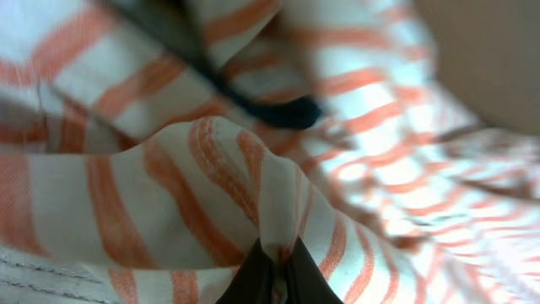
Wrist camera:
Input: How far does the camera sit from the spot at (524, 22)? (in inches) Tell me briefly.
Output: Its depth is about 11 inches.
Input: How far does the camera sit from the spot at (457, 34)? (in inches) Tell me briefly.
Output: Its depth is about 9 inches.
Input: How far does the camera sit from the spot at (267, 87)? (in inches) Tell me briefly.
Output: Its depth is about 5 inches.
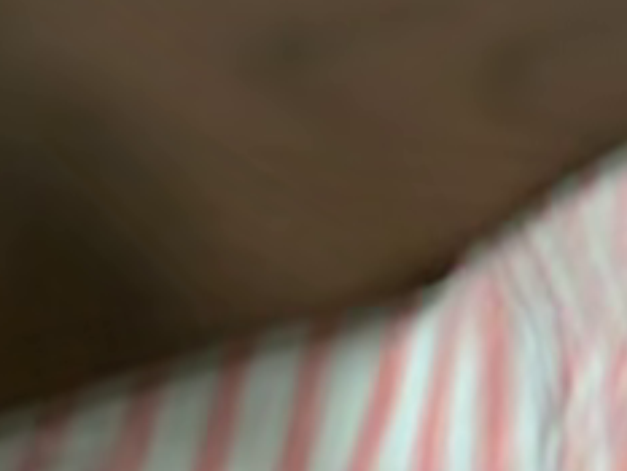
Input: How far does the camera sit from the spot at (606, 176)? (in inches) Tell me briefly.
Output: Its depth is about 13 inches.
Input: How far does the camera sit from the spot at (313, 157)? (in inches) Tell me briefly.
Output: Its depth is about 12 inches.
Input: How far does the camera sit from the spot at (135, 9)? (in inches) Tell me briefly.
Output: Its depth is about 12 inches.
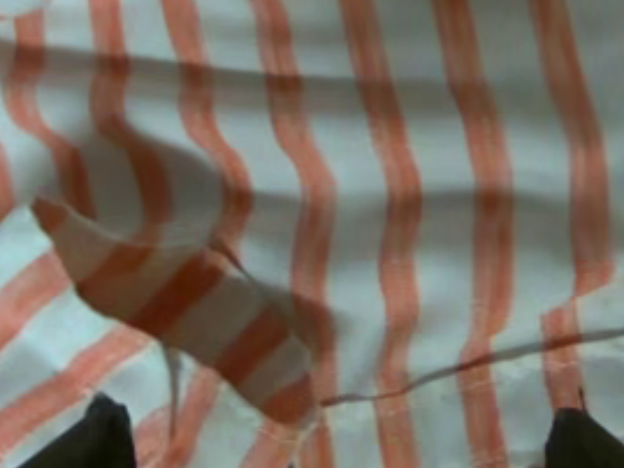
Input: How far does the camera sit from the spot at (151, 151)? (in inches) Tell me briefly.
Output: Its depth is about 8 inches.
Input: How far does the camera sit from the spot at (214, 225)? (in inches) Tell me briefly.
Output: Its depth is about 8 inches.
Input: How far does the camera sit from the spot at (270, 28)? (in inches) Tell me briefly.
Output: Its depth is about 7 inches.
